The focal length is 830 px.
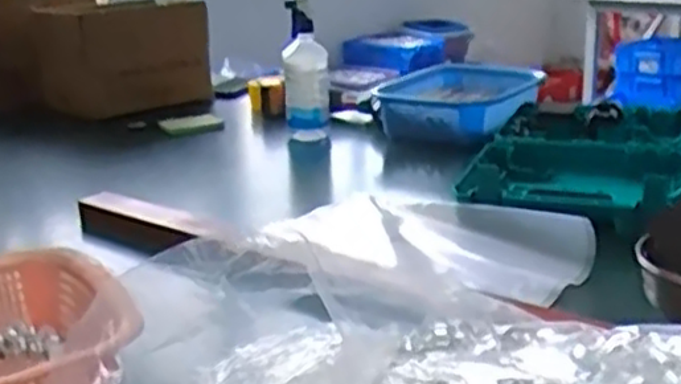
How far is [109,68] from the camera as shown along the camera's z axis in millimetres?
1350

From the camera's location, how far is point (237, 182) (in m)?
1.34

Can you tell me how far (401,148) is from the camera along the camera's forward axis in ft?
4.06

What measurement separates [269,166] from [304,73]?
21.4 centimetres

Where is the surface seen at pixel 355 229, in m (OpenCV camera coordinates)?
(0.017, 0.045, 0.990)

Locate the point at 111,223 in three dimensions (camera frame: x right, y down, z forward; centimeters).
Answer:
(-26.6, 3.6, 96.6)

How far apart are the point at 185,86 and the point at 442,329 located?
3.270 feet

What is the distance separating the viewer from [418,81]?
1.35 m

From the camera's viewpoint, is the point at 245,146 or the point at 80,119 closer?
the point at 245,146

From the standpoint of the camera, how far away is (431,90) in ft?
4.45

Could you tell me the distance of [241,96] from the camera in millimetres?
1536

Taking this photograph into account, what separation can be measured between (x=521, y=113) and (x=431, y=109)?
0.13 metres

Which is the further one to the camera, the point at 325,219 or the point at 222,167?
the point at 222,167

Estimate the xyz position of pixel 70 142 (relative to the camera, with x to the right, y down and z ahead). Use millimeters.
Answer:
(-438, -81, 1348)

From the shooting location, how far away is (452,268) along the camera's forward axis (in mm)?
801

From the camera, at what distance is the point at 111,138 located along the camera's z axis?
134.8 centimetres

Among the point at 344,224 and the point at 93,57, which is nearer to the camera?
the point at 344,224

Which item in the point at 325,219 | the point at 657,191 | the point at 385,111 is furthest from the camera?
the point at 385,111

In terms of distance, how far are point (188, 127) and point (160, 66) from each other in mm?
144

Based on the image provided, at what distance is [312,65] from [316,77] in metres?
0.02

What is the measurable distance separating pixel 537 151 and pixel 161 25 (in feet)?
2.18

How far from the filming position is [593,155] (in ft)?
3.37

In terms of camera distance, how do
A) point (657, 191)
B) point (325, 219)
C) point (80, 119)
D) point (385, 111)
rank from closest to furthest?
point (657, 191), point (325, 219), point (385, 111), point (80, 119)
